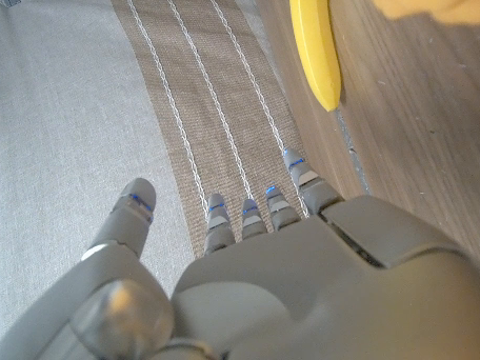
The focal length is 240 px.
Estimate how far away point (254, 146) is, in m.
0.557
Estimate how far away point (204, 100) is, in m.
0.600
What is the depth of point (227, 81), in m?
0.604
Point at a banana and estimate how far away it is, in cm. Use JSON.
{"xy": [308, 0], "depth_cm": 21.6}
